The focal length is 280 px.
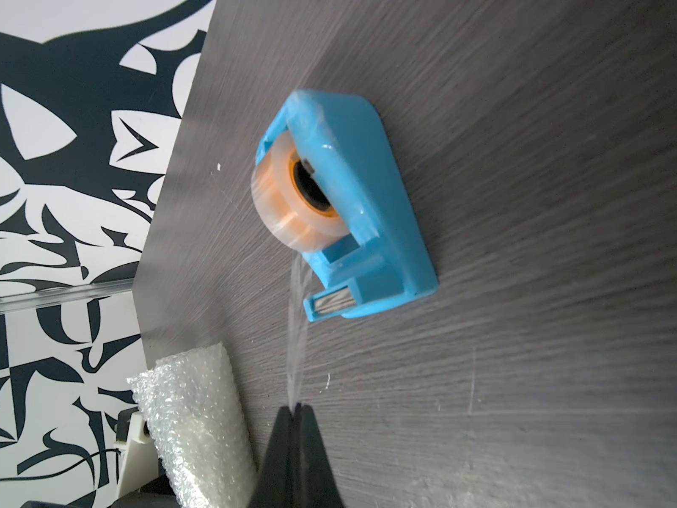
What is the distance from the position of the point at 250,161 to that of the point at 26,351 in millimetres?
885

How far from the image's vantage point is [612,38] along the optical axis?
91 mm

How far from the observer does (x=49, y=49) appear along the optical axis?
246mm

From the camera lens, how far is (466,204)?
12.1 centimetres

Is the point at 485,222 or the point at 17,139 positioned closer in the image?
the point at 485,222

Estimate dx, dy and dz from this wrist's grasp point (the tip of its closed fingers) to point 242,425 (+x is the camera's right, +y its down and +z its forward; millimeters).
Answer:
(-89, 116, 192)

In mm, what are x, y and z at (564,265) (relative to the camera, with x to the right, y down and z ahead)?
(72, 4, 103)

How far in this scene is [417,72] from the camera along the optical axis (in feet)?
0.42

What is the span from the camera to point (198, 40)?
0.30 meters

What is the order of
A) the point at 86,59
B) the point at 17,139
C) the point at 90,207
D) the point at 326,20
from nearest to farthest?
the point at 326,20 → the point at 86,59 → the point at 17,139 → the point at 90,207

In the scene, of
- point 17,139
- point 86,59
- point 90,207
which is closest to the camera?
point 86,59

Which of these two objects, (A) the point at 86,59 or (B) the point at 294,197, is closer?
(B) the point at 294,197

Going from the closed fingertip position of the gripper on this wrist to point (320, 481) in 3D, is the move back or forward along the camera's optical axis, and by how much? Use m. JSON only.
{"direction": "back", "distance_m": 0.031}

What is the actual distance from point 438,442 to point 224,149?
0.27m

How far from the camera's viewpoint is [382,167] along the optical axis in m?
0.13

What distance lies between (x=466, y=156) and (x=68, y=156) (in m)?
0.50

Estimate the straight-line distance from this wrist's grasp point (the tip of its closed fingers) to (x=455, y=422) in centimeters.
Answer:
7.8

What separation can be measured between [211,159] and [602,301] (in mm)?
313

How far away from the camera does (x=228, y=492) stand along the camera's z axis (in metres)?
0.24

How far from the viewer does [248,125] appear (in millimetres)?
234

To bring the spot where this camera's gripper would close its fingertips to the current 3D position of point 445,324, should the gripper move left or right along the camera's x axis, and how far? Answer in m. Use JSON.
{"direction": "right", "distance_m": 0.059}

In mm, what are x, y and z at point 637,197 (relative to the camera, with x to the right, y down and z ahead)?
(82, -15, 91)

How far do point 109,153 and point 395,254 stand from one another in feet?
1.52

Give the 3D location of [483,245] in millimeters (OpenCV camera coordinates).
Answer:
(55, -3, 119)

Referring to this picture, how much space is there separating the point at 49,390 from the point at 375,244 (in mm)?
977

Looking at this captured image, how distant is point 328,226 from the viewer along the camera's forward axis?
5.03 inches

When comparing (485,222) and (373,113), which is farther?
(373,113)
